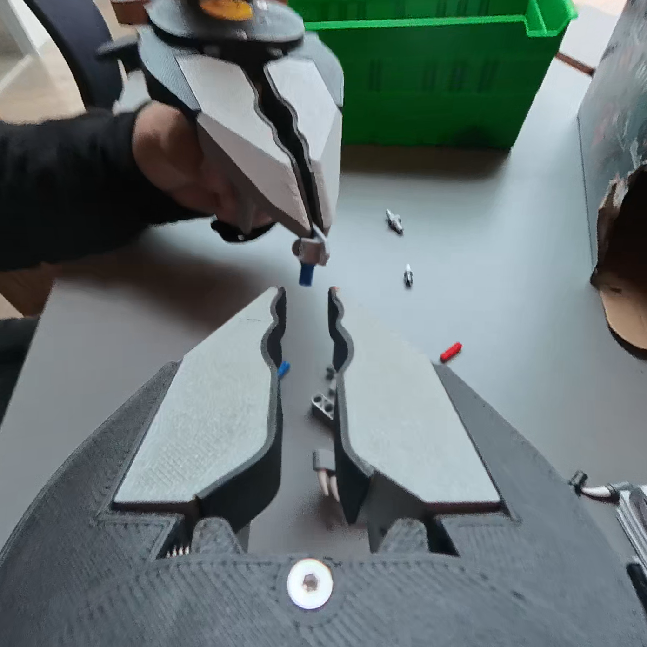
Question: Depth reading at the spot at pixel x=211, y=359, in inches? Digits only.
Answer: 3.7

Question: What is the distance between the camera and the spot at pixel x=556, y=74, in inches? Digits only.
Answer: 18.8

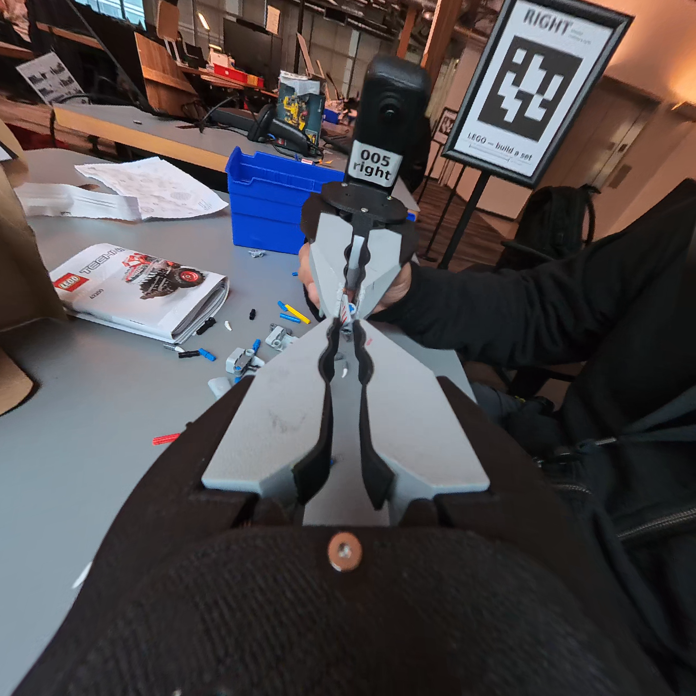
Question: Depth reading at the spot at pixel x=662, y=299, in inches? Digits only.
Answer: 10.4

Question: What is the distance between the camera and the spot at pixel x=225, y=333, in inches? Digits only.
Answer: 11.5

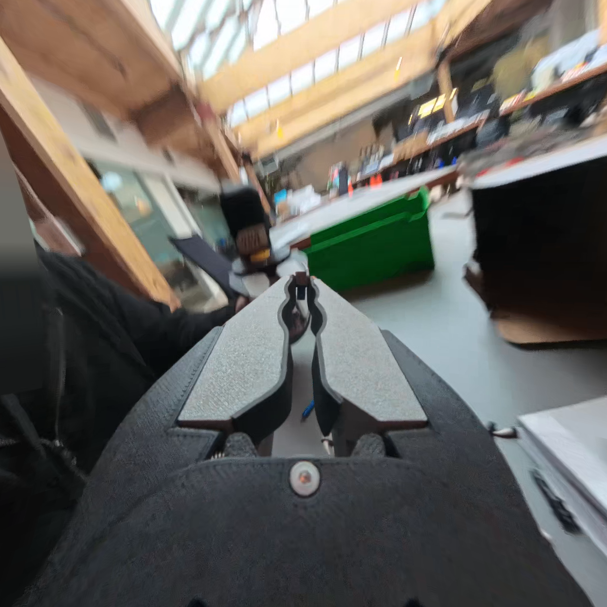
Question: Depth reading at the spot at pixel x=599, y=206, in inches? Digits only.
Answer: 8.5

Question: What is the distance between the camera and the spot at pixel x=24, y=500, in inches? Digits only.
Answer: 8.9

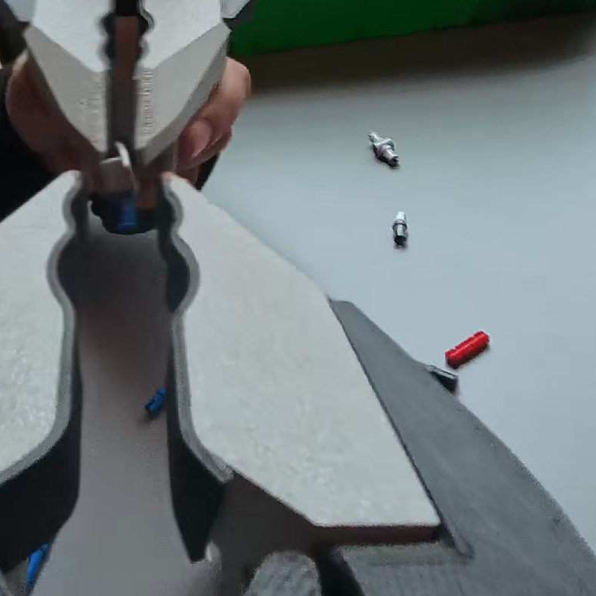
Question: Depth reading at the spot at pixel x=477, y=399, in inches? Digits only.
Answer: 8.7

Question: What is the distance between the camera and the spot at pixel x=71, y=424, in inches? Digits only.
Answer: 2.9

